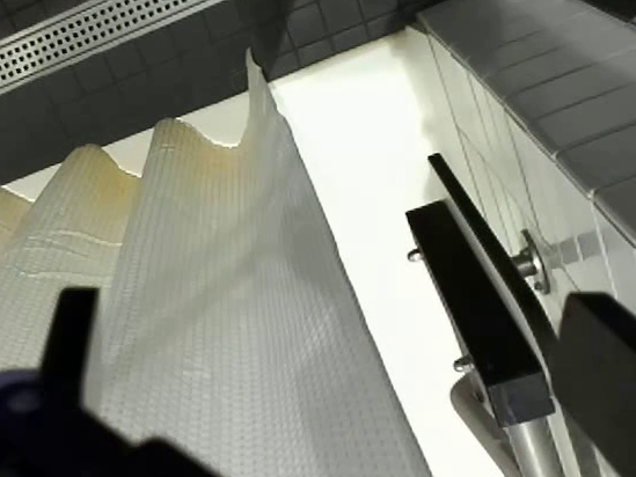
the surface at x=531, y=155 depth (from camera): 0.742 meters
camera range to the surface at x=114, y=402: 0.582 meters
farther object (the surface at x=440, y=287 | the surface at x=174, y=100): The surface at x=174, y=100
